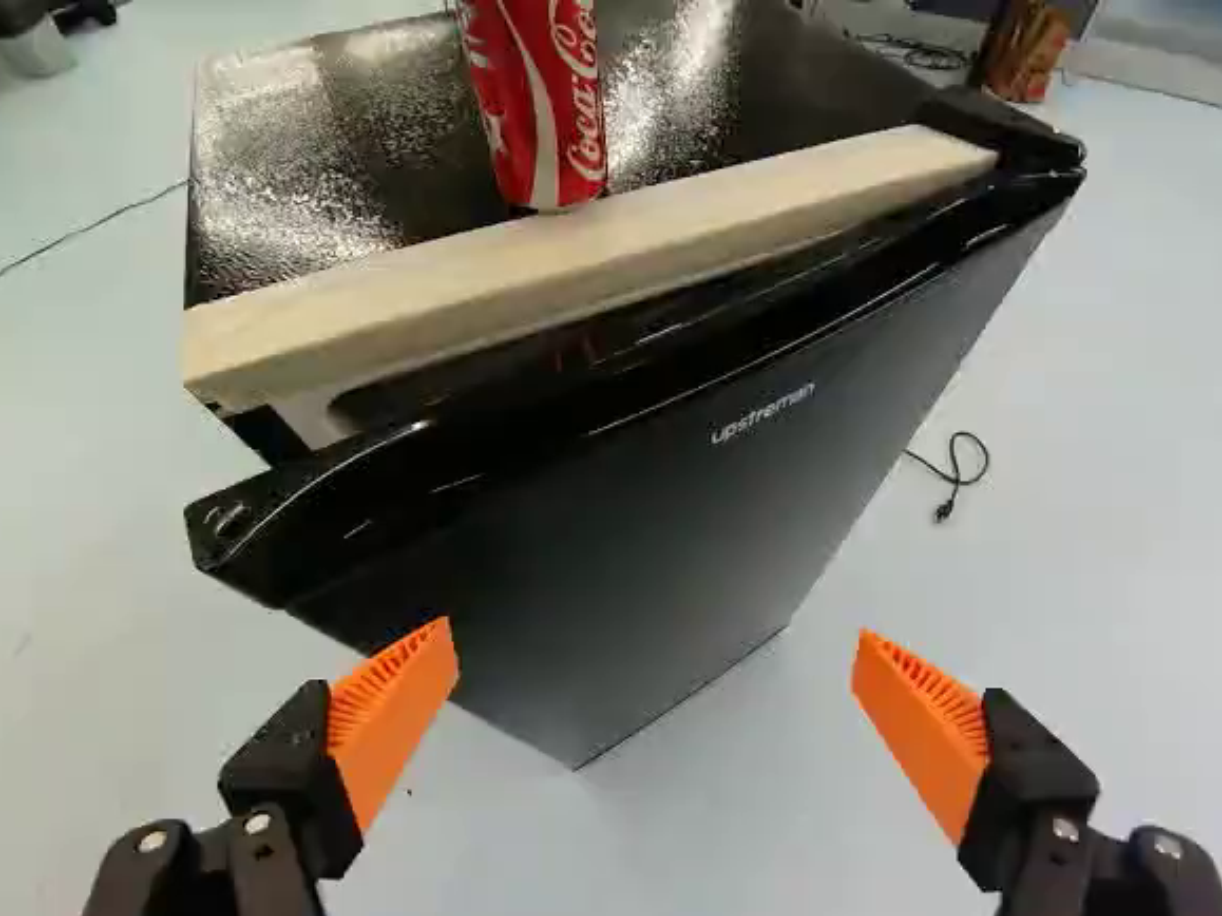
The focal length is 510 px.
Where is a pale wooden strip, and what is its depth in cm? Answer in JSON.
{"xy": [579, 262], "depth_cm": 23.9}
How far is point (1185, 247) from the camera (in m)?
1.714
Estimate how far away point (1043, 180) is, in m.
0.288
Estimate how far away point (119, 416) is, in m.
1.163
